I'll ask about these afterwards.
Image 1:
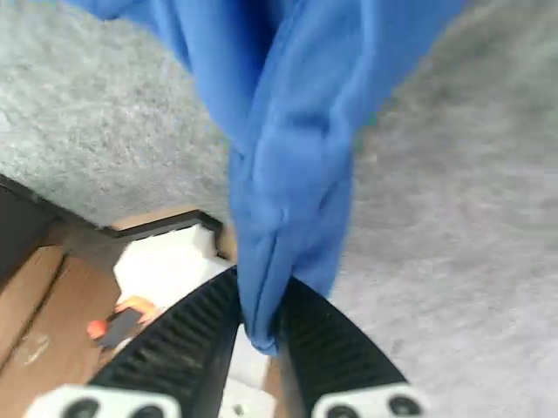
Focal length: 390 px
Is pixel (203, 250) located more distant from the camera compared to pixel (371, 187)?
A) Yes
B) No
A) Yes
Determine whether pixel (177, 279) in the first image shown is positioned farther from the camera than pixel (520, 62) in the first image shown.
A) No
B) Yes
B) Yes
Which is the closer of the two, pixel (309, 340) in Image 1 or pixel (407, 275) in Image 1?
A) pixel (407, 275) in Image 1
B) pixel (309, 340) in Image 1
B) pixel (309, 340) in Image 1
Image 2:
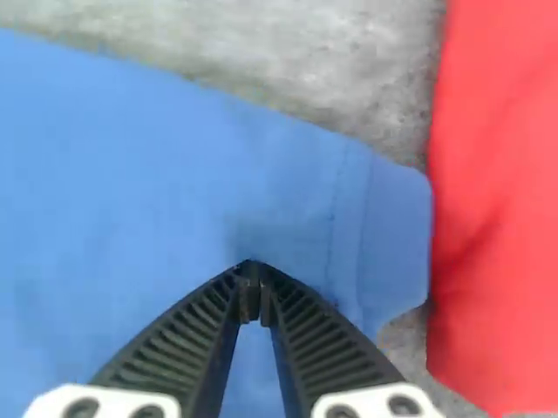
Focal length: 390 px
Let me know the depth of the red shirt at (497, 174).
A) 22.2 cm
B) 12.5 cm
B) 12.5 cm
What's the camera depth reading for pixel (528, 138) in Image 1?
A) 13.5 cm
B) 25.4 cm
A) 13.5 cm
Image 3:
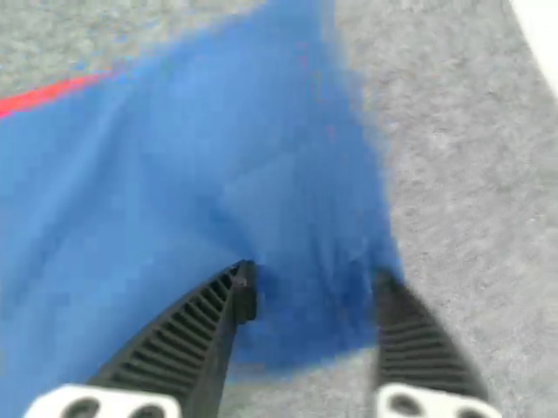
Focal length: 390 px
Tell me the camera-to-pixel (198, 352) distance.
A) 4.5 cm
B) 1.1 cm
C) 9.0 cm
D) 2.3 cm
C) 9.0 cm
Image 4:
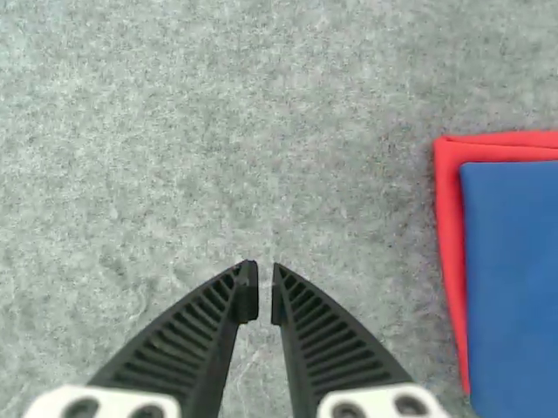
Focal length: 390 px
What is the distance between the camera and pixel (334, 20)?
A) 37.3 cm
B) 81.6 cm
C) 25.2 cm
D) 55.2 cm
C) 25.2 cm
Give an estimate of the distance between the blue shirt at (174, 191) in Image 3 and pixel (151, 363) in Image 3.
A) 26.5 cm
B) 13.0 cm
B) 13.0 cm
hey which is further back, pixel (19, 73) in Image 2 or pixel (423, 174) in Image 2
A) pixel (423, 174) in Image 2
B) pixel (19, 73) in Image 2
A) pixel (423, 174) in Image 2
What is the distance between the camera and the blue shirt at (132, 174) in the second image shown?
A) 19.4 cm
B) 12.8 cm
B) 12.8 cm
